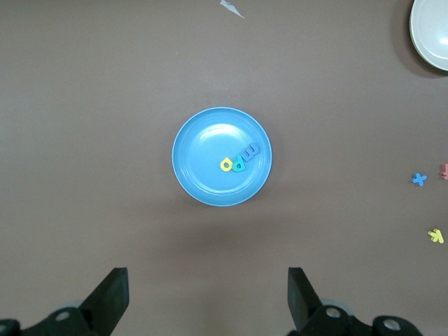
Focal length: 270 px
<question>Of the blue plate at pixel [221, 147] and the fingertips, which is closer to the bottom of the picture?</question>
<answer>the fingertips</answer>
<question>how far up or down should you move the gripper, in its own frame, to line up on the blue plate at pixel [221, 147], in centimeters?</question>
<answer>7.6 up</answer>
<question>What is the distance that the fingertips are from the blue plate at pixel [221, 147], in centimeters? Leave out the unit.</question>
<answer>40.5</answer>
